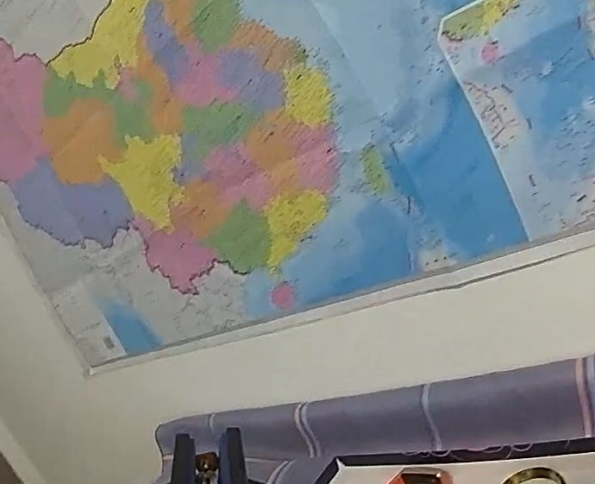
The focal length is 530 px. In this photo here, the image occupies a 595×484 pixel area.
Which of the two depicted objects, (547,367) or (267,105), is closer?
(547,367)

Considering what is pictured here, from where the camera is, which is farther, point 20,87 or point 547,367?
point 20,87

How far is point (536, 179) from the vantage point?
1.308 ft

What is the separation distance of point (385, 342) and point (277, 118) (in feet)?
0.81

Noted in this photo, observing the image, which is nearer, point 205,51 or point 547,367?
point 547,367

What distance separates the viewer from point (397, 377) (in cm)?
54.5

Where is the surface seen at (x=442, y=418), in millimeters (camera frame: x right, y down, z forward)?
(151, 170, 497)

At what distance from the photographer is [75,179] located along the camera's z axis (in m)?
0.69

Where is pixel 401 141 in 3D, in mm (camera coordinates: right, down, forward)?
(91, -88, 447)

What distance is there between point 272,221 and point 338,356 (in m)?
0.17

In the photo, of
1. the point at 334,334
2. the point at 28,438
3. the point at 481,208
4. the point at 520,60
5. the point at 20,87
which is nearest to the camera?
the point at 520,60

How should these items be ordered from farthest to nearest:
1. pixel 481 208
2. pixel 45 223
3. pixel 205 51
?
1. pixel 45 223
2. pixel 205 51
3. pixel 481 208

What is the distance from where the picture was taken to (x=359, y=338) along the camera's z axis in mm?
555

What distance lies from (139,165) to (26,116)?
0.776ft

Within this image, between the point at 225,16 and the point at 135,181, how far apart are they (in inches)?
9.87

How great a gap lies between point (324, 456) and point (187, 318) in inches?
10.33

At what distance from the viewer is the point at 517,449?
0.38 meters

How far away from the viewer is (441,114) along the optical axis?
421mm

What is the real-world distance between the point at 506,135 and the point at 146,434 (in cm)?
78.8

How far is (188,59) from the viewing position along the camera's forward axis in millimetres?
519

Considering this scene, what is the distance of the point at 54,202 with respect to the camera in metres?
0.74

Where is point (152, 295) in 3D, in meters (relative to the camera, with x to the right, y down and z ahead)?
(-0.200, 0.073, 0.708)

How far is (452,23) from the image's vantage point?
385 mm
